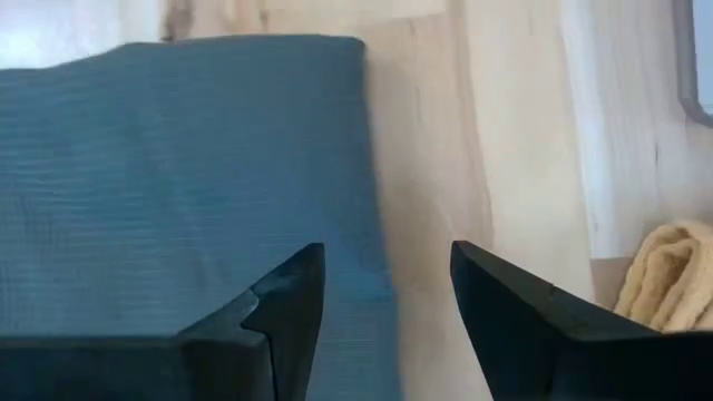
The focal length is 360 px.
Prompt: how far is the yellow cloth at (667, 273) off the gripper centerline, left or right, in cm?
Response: Should be 10.6 cm to the right.

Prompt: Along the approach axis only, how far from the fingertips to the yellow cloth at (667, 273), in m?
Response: About 0.020 m.

